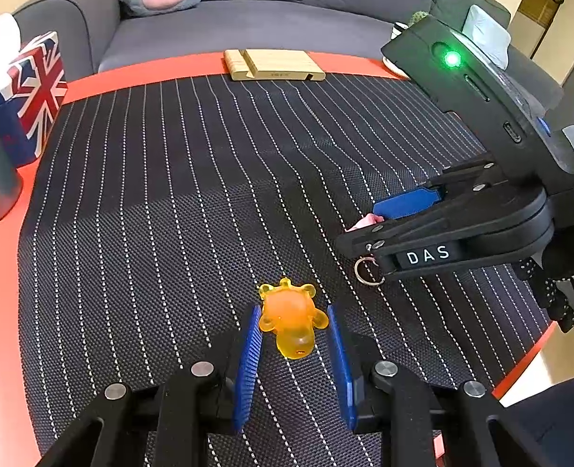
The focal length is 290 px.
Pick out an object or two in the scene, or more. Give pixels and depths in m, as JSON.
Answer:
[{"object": "orange toy", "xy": [291, 320], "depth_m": 0.117}]

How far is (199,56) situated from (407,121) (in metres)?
0.311

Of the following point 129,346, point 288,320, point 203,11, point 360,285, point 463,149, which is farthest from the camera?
point 203,11

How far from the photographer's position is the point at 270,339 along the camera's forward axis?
0.165 meters

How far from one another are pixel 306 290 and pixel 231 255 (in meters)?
0.076

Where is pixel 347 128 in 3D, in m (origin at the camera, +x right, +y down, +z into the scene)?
(0.065, -0.116, 0.302)

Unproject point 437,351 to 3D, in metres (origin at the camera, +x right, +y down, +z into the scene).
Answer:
(0.106, 0.083, 0.175)

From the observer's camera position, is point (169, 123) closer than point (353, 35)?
Yes

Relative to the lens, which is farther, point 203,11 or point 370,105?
point 203,11

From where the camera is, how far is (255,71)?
32.5 cm

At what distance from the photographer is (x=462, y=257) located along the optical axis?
10.3 centimetres

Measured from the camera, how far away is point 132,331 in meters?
0.151

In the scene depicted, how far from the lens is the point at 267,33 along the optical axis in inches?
21.70

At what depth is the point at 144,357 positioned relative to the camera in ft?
0.474

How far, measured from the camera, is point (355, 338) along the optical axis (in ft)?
0.306

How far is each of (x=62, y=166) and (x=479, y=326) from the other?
394 millimetres

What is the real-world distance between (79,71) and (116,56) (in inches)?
3.53

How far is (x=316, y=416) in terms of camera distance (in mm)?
142
